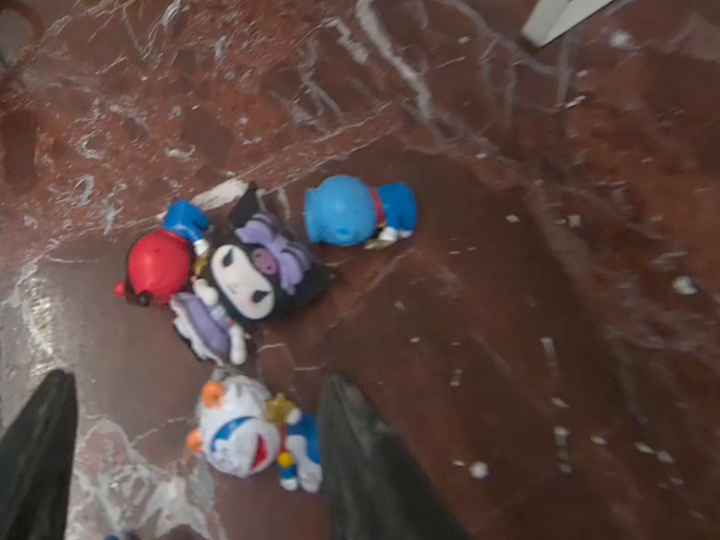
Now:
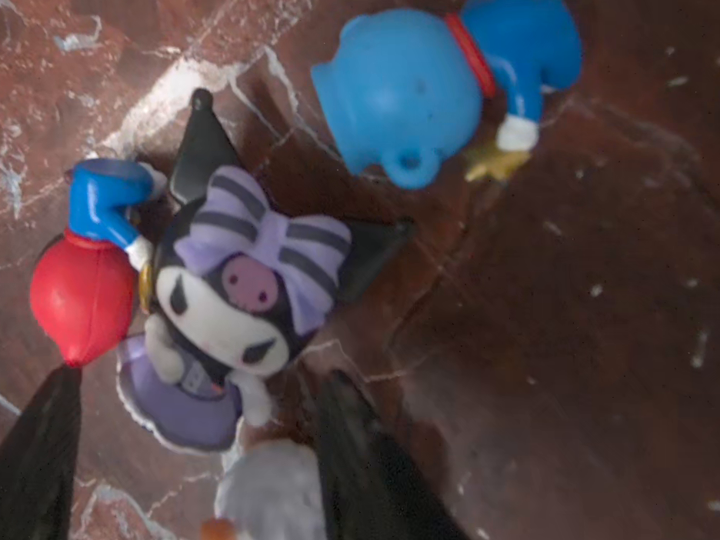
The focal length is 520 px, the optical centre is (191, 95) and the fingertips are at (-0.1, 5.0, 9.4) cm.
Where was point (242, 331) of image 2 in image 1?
[256, 281]
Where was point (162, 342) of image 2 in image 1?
[207, 285]
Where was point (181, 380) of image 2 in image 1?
[213, 307]
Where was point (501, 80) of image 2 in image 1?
[385, 213]
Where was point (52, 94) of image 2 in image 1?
[153, 174]
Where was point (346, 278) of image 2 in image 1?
[302, 288]
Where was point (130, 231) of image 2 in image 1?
[198, 234]
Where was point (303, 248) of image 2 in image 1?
[293, 251]
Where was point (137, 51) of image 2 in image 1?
[210, 168]
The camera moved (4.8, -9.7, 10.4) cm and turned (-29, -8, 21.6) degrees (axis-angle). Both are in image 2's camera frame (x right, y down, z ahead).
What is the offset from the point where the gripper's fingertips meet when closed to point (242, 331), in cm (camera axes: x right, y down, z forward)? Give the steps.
Same point in image 1: (256, 281)
Lens distortion: small
With the camera's turn undone = (256, 281) rotated by (29, 8, -21.6) degrees = (343, -34)
Parallax in y = -34 - 331 = -365 px
Pixels from centre = -34 - 95 = -129 px
Depth = (focal length · move down - pixels from centre · move ahead) / parallax = (520 · (-9.7) - (-129) · 10.4) / (-365) = (-5044 - (-1341.6)) / (-365) = -3702.4 / (-365) = 10.1 cm
Right of the camera ≈ 1.0 cm
Down from the camera ≈ 4.3 cm
From the fingertips = (right, down, depth) - fingertips = (1.0, 4.3, 10.1) - (-0.1, 5.0, 9.4) = (1.1, -0.7, 0.7) cm
Would closing now pinch that exact spot? maybe
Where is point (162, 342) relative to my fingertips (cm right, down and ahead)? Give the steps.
Same point in image 1: (207, 285)
Lens distortion: small
With the camera's turn undone = (207, 285) rotated by (29, 8, -21.6) degrees = (296, -13)
Parallax in y = -13 - 342 = -355 px
Pixels from centre = -13 - 95 = -108 px
Depth = (focal length · move down - pixels from centre · move ahead) / parallax = (520 · (-9.7) - (-108) · 10.4) / (-355) = (-5044 - (-1123.2)) / (-355) = -3920.8 / (-355) = 11.0 cm
Right of the camera ≈ -0.6 cm
Down from the camera ≈ 4.9 cm
From the fingertips = (right, down, depth) - fingertips = (-0.6, 4.9, 11.0) - (-0.1, 5.0, 9.4) = (-0.5, -0.1, 1.6) cm
Would closing now pinch that exact spot? maybe
